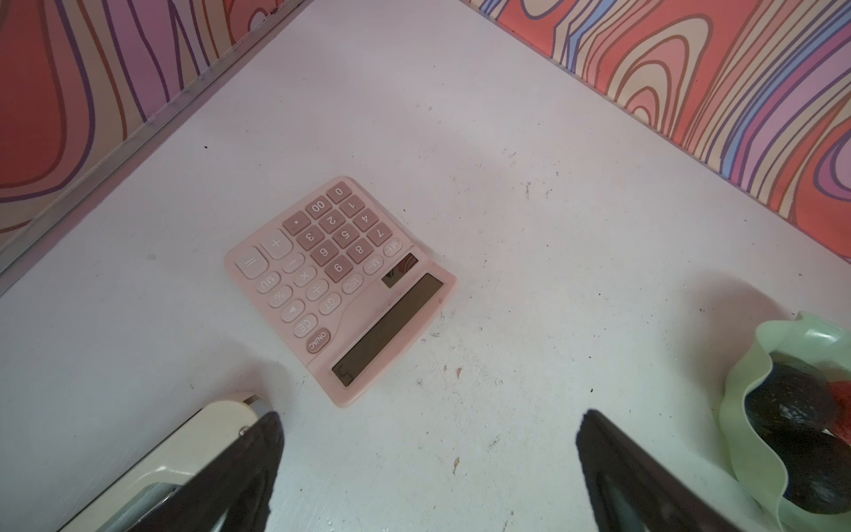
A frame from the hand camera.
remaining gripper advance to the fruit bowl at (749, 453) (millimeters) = 90
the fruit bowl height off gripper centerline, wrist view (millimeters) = 158 down
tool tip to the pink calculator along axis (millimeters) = 138
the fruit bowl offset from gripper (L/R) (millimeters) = 271 right
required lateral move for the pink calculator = left
